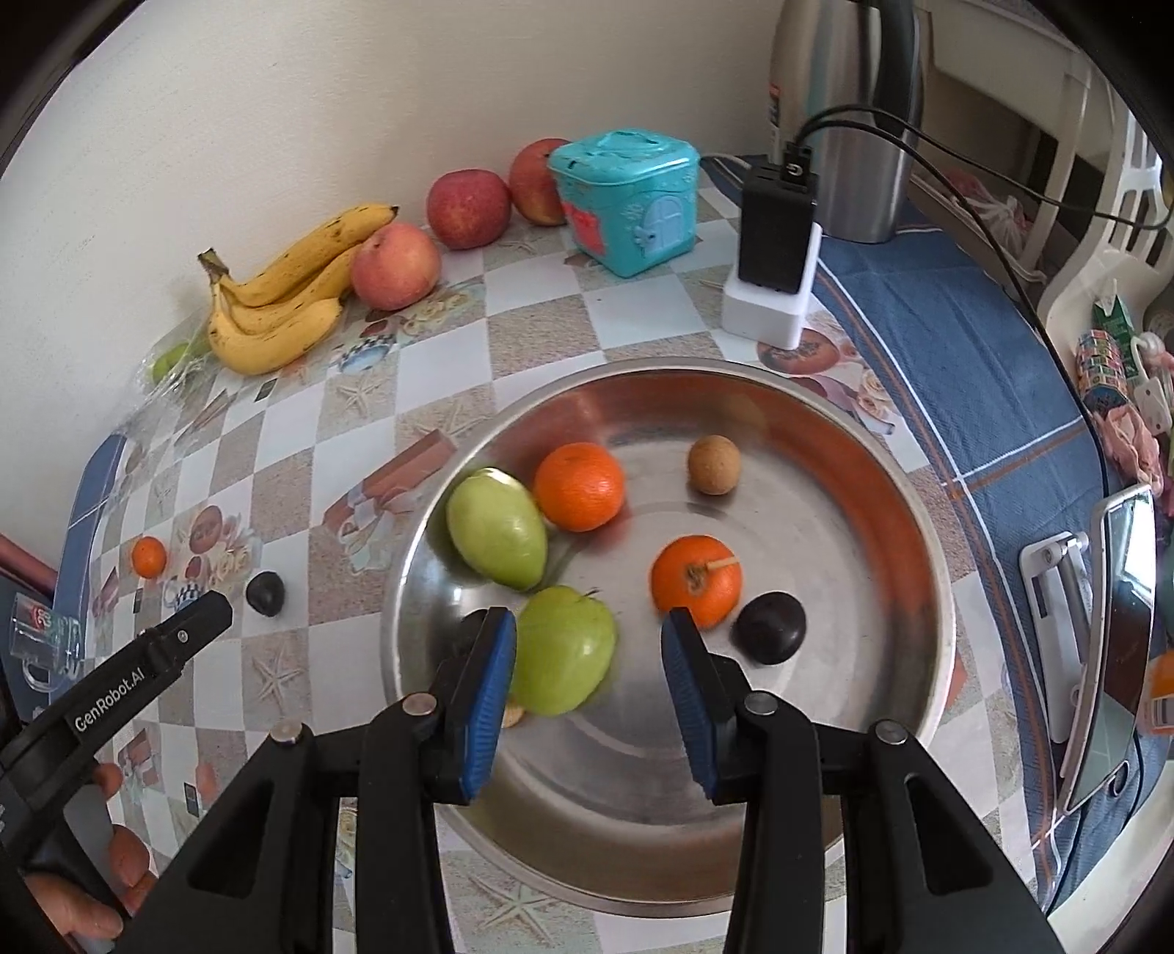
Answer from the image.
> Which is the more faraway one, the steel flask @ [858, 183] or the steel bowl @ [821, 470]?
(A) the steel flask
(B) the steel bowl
(A) the steel flask
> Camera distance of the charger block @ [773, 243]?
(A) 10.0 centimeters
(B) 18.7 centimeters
(B) 18.7 centimeters
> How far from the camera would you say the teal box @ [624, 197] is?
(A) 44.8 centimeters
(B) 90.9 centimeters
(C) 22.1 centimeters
(C) 22.1 centimeters
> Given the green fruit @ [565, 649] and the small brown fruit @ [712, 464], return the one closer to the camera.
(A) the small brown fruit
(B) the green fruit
(B) the green fruit
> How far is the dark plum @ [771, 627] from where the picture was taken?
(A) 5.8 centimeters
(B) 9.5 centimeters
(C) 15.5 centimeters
(C) 15.5 centimeters
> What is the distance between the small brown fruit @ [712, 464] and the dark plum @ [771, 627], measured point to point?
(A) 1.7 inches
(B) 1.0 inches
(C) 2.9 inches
(C) 2.9 inches
